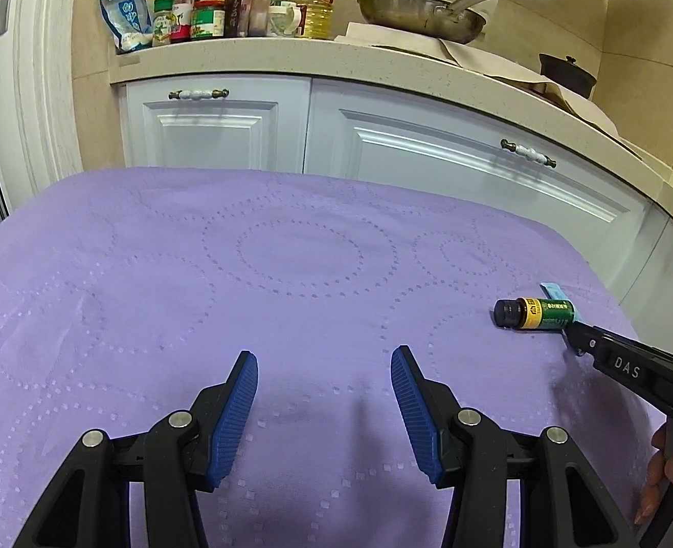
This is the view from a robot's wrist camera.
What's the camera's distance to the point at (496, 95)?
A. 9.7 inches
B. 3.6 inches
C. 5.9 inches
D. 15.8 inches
D. 15.8 inches
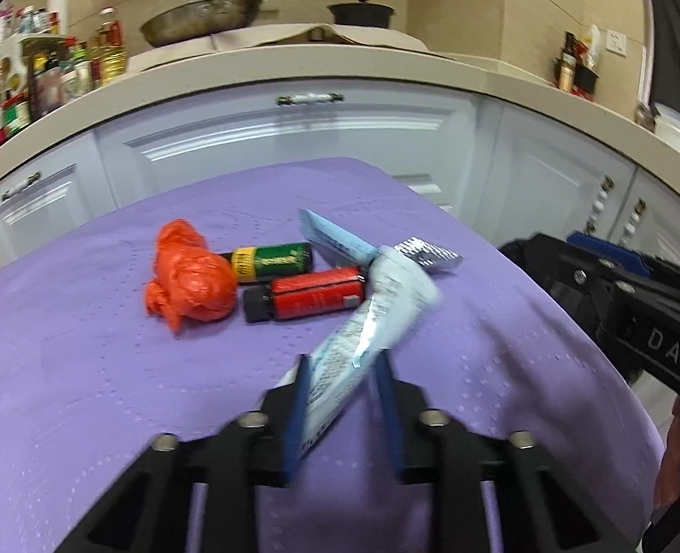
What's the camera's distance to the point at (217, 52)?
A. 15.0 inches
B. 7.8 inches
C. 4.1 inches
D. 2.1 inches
A. 15.0 inches
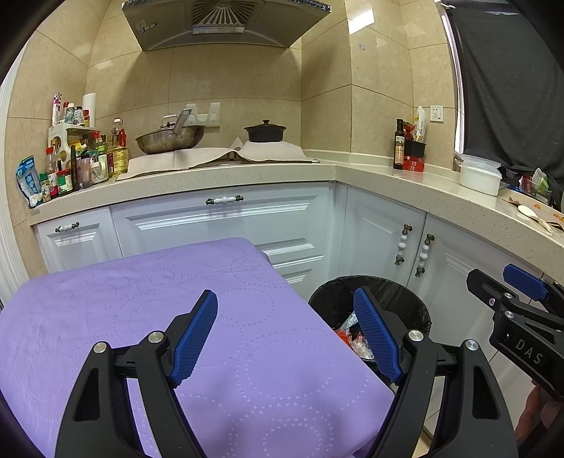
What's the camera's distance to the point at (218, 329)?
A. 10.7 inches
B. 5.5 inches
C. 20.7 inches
A. 10.7 inches
